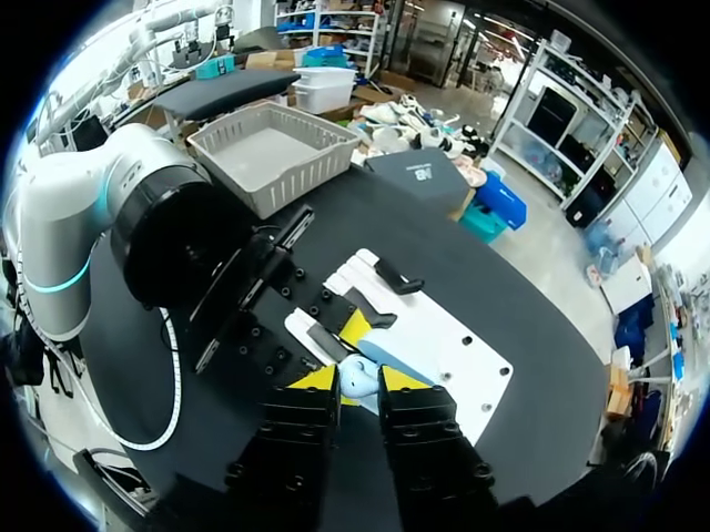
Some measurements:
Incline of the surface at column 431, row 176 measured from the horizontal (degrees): 12
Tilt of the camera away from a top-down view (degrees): 32
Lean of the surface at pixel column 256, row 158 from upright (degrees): 89
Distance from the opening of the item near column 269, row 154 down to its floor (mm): 79
